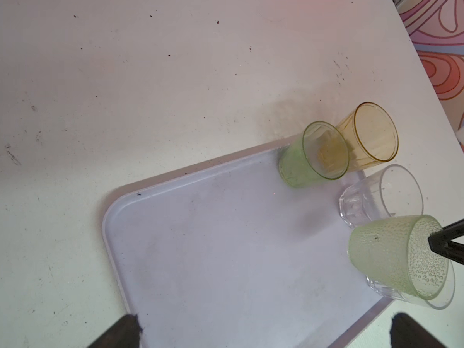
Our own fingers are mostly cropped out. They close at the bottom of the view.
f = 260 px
1. Where does the tray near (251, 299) sit, left or right, with respect to the gripper?
left
2. How far is the tray beyond where the jaws currently end, along the gripper axis in mm?
162
